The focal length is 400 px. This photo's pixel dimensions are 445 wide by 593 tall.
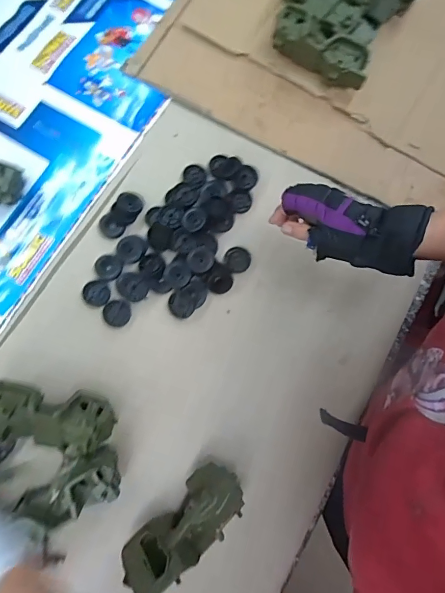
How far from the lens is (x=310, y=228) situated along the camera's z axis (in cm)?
48.8

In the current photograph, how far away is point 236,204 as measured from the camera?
668mm

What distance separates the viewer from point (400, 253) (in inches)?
17.79

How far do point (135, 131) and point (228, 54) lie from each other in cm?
23.0

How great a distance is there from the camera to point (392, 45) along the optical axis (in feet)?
2.43

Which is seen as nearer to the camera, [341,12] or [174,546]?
[174,546]

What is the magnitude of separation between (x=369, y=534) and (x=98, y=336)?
479 mm

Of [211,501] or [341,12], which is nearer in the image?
[211,501]

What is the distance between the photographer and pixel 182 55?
2.279 ft

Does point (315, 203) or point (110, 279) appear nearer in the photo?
point (315, 203)

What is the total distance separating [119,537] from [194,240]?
17.01 inches

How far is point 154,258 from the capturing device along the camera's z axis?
656 millimetres

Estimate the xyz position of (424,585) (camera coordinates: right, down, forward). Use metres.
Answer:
(0.103, 0.145, 0.213)

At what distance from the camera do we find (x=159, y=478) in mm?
609

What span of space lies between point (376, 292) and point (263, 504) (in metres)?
0.37

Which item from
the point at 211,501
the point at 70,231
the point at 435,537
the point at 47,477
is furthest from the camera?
the point at 70,231

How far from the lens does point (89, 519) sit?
1.924ft

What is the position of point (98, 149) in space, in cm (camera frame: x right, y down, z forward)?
(-21.9, -26.3, 68.7)

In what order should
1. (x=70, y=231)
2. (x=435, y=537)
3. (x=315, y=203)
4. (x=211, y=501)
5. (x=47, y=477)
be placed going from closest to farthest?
(x=435, y=537) → (x=315, y=203) → (x=211, y=501) → (x=47, y=477) → (x=70, y=231)

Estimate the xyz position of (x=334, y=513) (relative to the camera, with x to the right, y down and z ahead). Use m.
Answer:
(0.182, 0.348, 0.673)

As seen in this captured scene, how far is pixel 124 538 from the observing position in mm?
577

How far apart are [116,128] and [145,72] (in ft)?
0.38

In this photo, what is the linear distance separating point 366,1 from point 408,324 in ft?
1.89
